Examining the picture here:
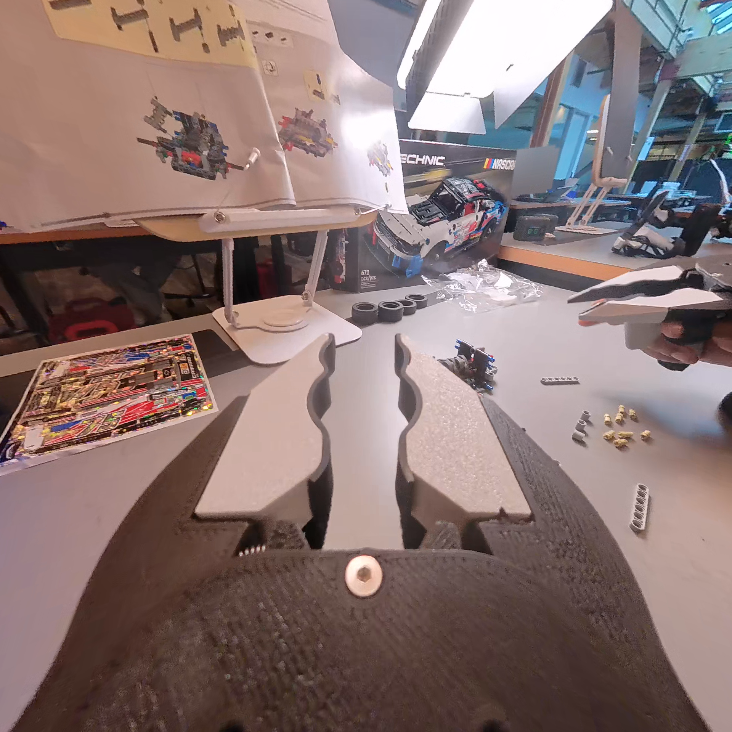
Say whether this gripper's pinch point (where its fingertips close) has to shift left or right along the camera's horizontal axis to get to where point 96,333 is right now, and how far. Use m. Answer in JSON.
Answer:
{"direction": "left", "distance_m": 1.260}

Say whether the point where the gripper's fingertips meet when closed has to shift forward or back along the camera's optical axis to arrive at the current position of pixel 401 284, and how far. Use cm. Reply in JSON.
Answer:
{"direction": "forward", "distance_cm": 51.2}

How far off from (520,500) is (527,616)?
2.4 cm

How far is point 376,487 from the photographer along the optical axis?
0.774 ft

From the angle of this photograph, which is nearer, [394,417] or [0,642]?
[0,642]

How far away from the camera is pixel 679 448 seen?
11.02 inches

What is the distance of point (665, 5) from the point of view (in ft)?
14.572

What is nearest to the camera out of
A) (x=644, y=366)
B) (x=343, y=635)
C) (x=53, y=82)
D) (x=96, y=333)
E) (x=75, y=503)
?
(x=343, y=635)

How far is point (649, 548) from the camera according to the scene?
0.662ft

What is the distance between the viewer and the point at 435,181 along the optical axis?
58.4 centimetres

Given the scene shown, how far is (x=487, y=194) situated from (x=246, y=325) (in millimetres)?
565

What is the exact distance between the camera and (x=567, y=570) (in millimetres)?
55

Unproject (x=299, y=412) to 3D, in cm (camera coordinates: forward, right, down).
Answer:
(8.9, -1.9, 1.4)

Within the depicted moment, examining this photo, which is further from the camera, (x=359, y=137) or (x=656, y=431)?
(x=359, y=137)

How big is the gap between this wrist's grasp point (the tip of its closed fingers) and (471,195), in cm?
62.9

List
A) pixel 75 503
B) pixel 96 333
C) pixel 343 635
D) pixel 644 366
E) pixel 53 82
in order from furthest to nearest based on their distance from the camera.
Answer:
pixel 96 333, pixel 644 366, pixel 53 82, pixel 75 503, pixel 343 635

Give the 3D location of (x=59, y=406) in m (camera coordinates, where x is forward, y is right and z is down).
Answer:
(0.304, -0.303, 0.040)

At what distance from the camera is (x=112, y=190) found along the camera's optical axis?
27.0 cm

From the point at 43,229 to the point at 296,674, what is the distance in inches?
14.71

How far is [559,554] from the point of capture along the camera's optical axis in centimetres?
5.7

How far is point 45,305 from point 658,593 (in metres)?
2.214

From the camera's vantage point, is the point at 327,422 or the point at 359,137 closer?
the point at 327,422

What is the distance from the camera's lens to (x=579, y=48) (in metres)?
4.938

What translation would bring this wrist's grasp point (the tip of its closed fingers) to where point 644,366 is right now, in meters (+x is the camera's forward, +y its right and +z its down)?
(0.253, 0.368, 0.015)

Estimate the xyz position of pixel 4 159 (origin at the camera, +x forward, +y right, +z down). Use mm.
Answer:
(240, -283, -162)

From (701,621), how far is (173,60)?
57.1 centimetres

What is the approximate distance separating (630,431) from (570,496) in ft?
1.030
